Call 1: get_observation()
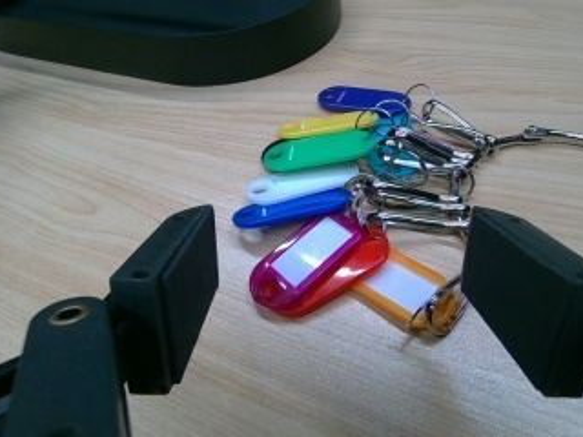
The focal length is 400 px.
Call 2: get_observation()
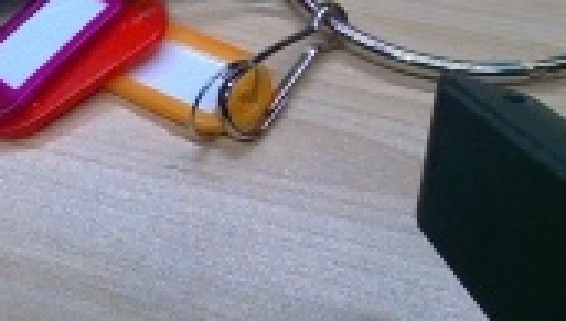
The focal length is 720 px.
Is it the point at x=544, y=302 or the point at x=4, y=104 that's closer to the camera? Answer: The point at x=544, y=302
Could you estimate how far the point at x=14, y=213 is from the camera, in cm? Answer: Approx. 13.1 cm
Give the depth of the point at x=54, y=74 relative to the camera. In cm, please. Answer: Approx. 14.1 cm
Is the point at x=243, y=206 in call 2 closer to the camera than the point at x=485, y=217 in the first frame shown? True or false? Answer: False
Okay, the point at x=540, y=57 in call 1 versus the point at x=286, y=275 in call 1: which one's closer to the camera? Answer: The point at x=286, y=275 in call 1
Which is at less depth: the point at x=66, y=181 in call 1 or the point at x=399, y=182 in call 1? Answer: The point at x=399, y=182 in call 1
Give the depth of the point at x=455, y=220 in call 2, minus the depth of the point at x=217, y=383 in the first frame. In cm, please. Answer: -2.1 cm
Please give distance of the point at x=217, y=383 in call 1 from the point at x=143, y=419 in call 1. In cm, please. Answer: Approx. 2.3 cm
